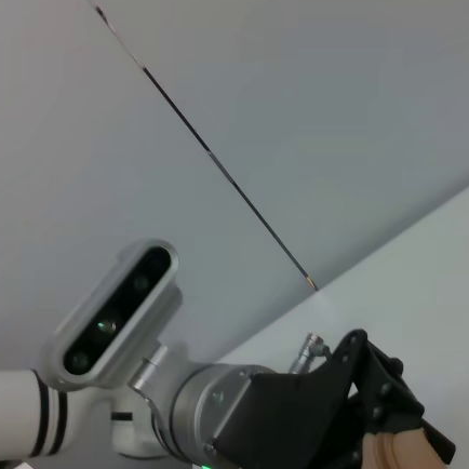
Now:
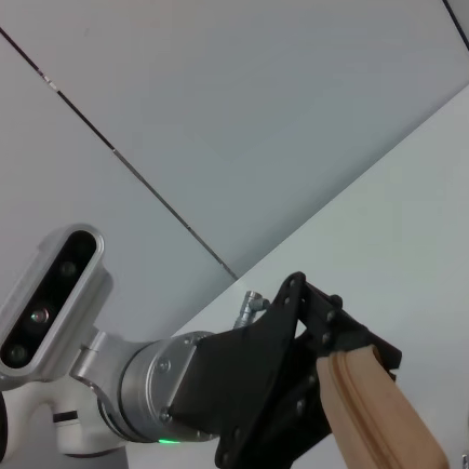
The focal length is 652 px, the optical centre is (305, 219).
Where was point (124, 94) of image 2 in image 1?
[221, 99]
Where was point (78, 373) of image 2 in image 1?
[135, 384]
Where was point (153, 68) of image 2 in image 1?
[252, 75]
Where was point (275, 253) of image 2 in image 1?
[355, 269]
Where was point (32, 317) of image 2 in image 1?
[100, 325]
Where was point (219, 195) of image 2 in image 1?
[305, 205]
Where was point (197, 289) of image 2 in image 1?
[275, 296]
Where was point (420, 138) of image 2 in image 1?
out of view
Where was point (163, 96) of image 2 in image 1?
[259, 104]
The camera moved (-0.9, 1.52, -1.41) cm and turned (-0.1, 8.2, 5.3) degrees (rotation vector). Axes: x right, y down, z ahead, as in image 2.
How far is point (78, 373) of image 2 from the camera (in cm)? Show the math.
Same point in image 1: (135, 384)
Lens distortion: small
With the camera's turn undone = (135, 384) rotated by (0.1, -8.2, -5.3) degrees = (48, 411)
Disparity in y = 411 − 373 = 38 px
Pixels from centre = 411 − 219 = 192 px
Depth = (focal length × move down − pixels from centre × move ahead) / disparity = (652 × 1.52 − 192 × (-1.41)) / 38 = (991.04 − (-270.72)) / 38 = 1261.76 / 38 = 33.2 cm
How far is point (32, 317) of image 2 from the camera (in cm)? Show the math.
Same point in image 1: (100, 325)
Lens distortion: small
With the camera's turn undone = (100, 325) rotated by (0.1, -8.2, -5.3) degrees = (4, 354)
Disparity in y = 354 − 317 = 37 px
Pixels from centre = 354 − 219 = 135 px
Depth = (focal length × move down − pixels from centre × move ahead) / disparity = (652 × 1.52 − 135 × (-1.41)) / 37 = (991.04 − (-190.35)) / 37 = 1181.39 / 37 = 31.9 cm
